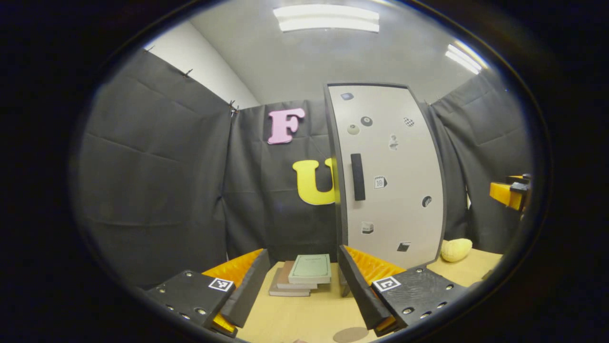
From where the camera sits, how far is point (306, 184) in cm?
98.9

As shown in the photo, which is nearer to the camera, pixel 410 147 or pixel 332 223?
pixel 410 147

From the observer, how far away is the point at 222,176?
40.71 inches

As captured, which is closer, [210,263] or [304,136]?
[210,263]

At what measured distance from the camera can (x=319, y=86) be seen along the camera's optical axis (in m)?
2.175

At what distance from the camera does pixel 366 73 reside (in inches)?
67.75

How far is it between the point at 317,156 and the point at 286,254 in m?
0.802

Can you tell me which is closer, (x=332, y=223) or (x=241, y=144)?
(x=332, y=223)

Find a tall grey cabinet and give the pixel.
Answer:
(395, 190)

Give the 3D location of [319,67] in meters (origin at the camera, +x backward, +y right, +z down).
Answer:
(-1.736, 0.248, -1.779)

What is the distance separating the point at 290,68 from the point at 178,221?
244.2 centimetres

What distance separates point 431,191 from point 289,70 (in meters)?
2.413

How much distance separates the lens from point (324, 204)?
952 millimetres

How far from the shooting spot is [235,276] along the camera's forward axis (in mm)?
85

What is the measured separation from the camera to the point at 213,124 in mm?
1001

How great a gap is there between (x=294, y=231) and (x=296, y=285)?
18.36 inches

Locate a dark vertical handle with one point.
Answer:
(358, 176)

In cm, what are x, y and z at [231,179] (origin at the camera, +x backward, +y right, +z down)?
(-103.4, -52.2, 5.7)

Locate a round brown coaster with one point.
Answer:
(350, 335)

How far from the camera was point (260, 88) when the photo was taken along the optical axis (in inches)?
86.07
